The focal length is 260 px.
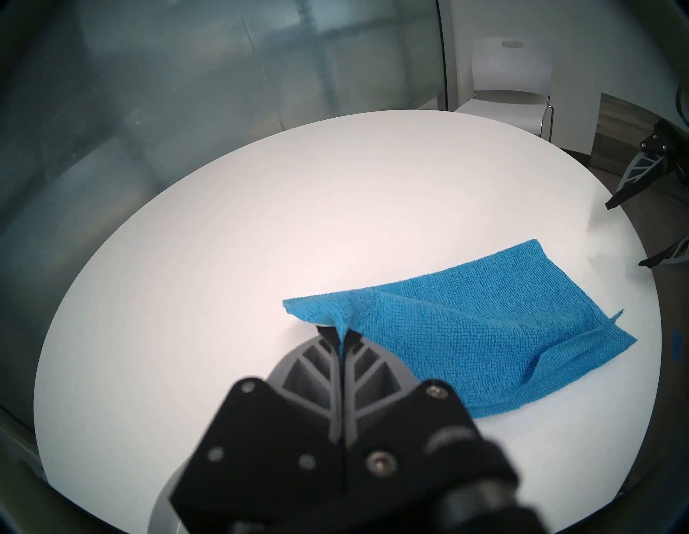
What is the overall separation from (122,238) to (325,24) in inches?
39.53

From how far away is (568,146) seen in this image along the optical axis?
139.6 cm

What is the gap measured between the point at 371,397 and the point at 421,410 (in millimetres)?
21

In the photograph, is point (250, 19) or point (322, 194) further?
point (250, 19)

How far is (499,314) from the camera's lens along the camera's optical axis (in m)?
0.177

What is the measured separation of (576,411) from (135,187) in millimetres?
951

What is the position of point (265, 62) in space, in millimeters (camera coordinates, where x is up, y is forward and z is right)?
(663, 771, -251)

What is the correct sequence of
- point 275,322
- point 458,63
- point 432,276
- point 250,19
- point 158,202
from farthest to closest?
point 458,63 > point 250,19 > point 158,202 > point 275,322 > point 432,276

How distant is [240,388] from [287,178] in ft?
1.458

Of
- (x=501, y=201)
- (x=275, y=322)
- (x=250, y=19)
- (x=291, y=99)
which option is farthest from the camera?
(x=291, y=99)

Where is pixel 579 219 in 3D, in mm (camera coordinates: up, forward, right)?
(48, 240, 250)

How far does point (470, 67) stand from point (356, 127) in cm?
150.5

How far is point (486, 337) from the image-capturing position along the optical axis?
0.495 ft

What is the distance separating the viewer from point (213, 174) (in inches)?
23.69

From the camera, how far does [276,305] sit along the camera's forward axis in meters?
0.258

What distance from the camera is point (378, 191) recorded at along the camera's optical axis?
0.362m

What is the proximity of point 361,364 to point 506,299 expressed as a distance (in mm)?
145

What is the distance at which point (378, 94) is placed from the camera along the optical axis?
46.94 inches

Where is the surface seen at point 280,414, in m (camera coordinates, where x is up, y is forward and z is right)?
(-0.040, 0.067, -0.017)

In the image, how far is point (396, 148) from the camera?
17.71 inches

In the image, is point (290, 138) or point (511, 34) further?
point (511, 34)

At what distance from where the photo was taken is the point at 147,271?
36.7 centimetres

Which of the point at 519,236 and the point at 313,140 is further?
the point at 313,140
